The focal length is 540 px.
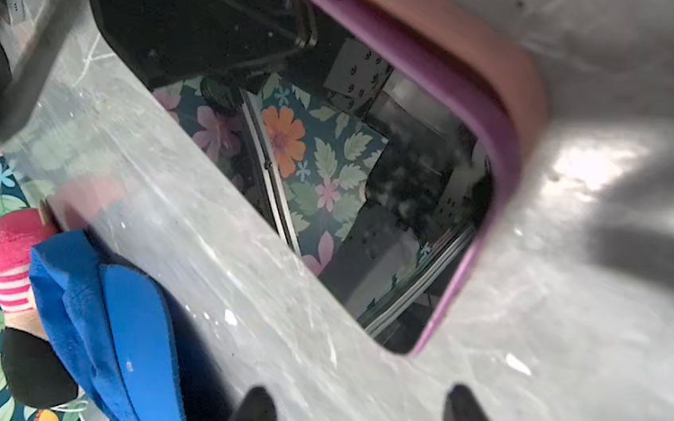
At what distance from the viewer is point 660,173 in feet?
0.28

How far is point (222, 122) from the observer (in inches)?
5.79

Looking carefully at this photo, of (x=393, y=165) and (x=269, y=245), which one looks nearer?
(x=393, y=165)

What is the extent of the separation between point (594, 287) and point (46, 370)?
1.837ft

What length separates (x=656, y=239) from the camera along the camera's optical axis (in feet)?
0.30

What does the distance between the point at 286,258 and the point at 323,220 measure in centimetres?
7.3

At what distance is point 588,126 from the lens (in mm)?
90

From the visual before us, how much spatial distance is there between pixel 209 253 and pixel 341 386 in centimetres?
8.5

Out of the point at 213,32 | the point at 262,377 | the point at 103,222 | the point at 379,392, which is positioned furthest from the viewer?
the point at 103,222

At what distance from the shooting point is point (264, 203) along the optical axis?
0.15 metres

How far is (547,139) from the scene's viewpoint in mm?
97

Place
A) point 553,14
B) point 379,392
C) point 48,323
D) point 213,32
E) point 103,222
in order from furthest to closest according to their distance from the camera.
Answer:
point 48,323 > point 103,222 > point 379,392 > point 213,32 > point 553,14

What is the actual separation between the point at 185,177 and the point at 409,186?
157 mm

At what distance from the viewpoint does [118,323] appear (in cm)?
38.7

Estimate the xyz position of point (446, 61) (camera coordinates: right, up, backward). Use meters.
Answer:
(0.018, 0.024, -0.086)

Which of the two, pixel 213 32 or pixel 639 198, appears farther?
pixel 213 32

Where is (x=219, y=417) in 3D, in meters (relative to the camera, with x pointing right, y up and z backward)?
(-0.081, -0.131, -0.407)

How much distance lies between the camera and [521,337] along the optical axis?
13.0 centimetres

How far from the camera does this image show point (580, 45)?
3.26 inches

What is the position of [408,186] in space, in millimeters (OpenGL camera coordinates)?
(14, 5, -103)

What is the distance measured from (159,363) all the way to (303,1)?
292 mm

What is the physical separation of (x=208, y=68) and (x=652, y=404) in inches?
4.79

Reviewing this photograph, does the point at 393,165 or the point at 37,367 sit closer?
the point at 393,165
